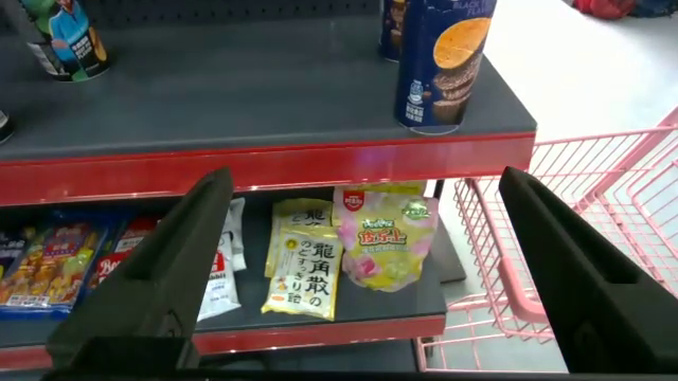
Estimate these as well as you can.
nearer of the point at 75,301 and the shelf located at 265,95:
The shelf located at 265,95
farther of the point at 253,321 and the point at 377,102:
The point at 253,321
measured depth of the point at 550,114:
1766 mm
